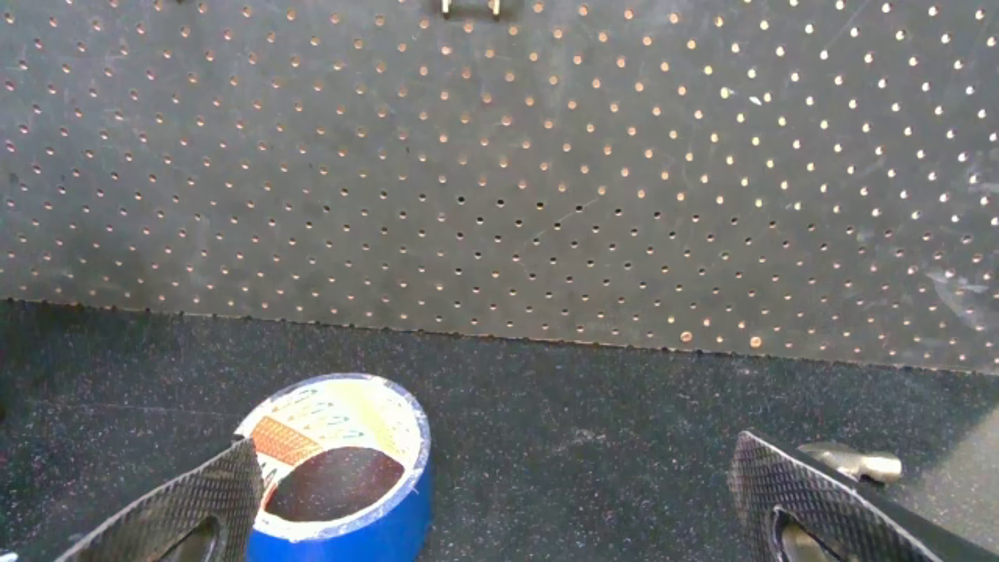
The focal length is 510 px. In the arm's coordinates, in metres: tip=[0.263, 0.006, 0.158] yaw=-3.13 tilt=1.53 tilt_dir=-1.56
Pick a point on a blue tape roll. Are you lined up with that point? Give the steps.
Blue tape roll: pixel (337, 478)
Going straight down, the gripper lands: below the picture
Offset right in the picture ≈ -0.075 m
Offset up in the picture ≈ 0.109 m
Picture right, in the arm's axes = (cos(yaw), sin(yaw)) = (cos(-3.13), sin(-3.13)) = (-1.000, -0.012)
Picture up, in the arm's axes = (-sin(yaw), cos(yaw)) = (0.012, -1.000)
Move = offset right * picture right + offset up * picture up = -0.075 * (-1.000, -0.012) + 0.109 * (0.012, -1.000) = (0.076, -0.108) m
New position = tip + move = (0.263, 0.006) + (0.076, -0.108) = (0.339, -0.102) m
Distance to move = sqrt(0.076^2 + (-0.108)^2) = 0.132 m
Lined up (within 0.02 m)? 0.132 >= 0.02, so no
